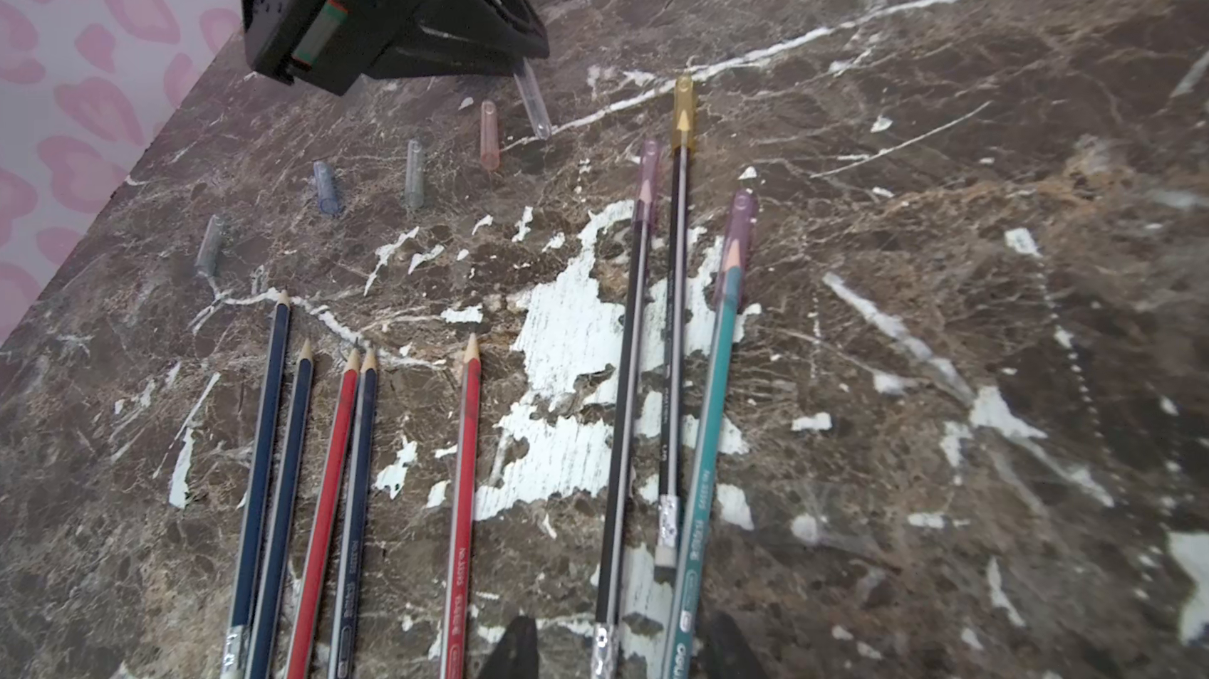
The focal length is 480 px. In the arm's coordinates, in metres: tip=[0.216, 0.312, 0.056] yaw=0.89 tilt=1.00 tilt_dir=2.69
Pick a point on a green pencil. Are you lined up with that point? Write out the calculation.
Green pencil: pixel (746, 205)
Spot straight below the gripper: (671, 644)
Error right in the picture ~ 0.037 m
Error up in the picture ~ 0.140 m
Picture right, in the arm's axes = (cos(yaw), sin(yaw)) = (cos(0.89), sin(0.89)) = (0.629, 0.777)
Picture up, in the arm's axes = (-sin(yaw), cos(yaw)) = (-0.777, 0.629)
Move = error right * picture right + error up * picture up = 0.037 * (0.629, 0.777) + 0.140 * (-0.777, 0.629) = (-0.086, 0.117) m
Goal = tip + move = (0.216, 0.312) + (-0.086, 0.117) = (0.130, 0.429) m
Distance to move = sqrt((-0.086)**2 + 0.117**2) = 0.145 m
Lined up (within 0.02 m)? 0.145 >= 0.02, so no
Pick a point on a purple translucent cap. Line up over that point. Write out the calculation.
Purple translucent cap: pixel (646, 193)
Spot straight below the gripper: (671, 644)
Error right in the picture ~ -0.002 m
Error up in the picture ~ 0.158 m
Picture right, in the arm's axes = (cos(yaw), sin(yaw)) = (cos(0.89), sin(0.89)) = (0.629, 0.777)
Picture up, in the arm's axes = (-sin(yaw), cos(yaw)) = (-0.777, 0.629)
Move = error right * picture right + error up * picture up = -0.002 * (0.629, 0.777) + 0.158 * (-0.777, 0.629) = (-0.124, 0.098) m
Goal = tip + move = (0.216, 0.312) + (-0.124, 0.098) = (0.092, 0.410) m
Distance to move = sqrt((-0.124)**2 + 0.098**2) = 0.158 m
Lined up to begin with (within 0.02 m)? 0.158 >= 0.02, so no
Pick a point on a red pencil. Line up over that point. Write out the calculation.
Red pencil: pixel (304, 623)
Spot straight below the gripper: (671, 644)
Error right in the picture ~ -0.132 m
Error up in the picture ~ 0.005 m
Picture right, in the arm's axes = (cos(yaw), sin(yaw)) = (cos(0.89), sin(0.89)) = (0.629, 0.777)
Picture up, in the arm's axes = (-sin(yaw), cos(yaw)) = (-0.777, 0.629)
Move = error right * picture right + error up * picture up = -0.132 * (0.629, 0.777) + 0.005 * (-0.777, 0.629) = (-0.087, -0.099) m
Goal = tip + move = (0.216, 0.312) + (-0.087, -0.099) = (0.129, 0.213) m
Distance to move = sqrt((-0.087)**2 + (-0.099)**2) = 0.132 m
Lined up to begin with (within 0.02 m)? 0.132 >= 0.02, so no
